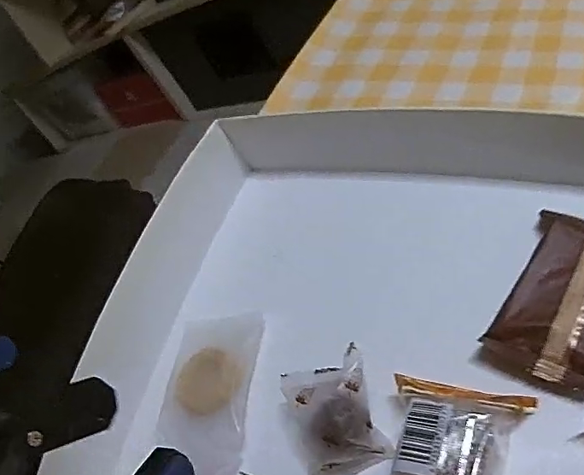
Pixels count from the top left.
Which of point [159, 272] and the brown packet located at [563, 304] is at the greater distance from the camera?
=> point [159, 272]
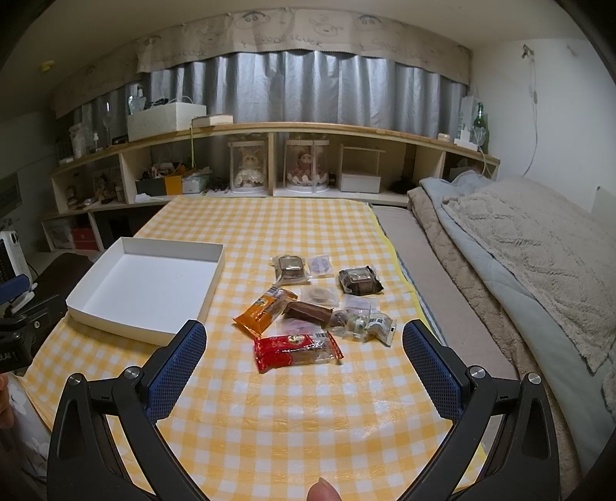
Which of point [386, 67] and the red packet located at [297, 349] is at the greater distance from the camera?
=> point [386, 67]
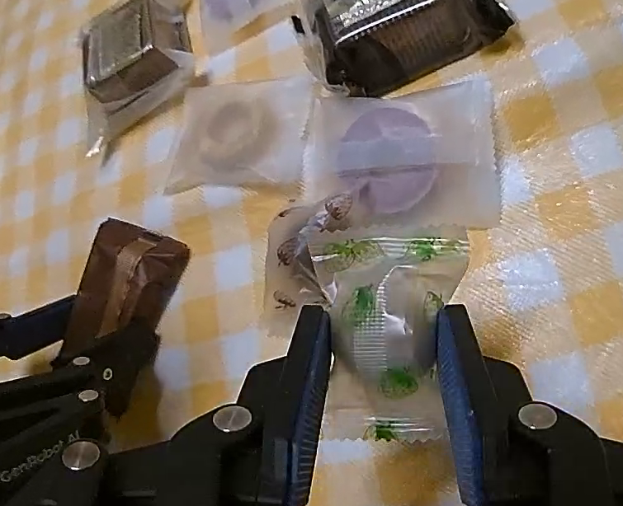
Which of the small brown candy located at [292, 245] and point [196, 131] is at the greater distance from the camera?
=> point [196, 131]
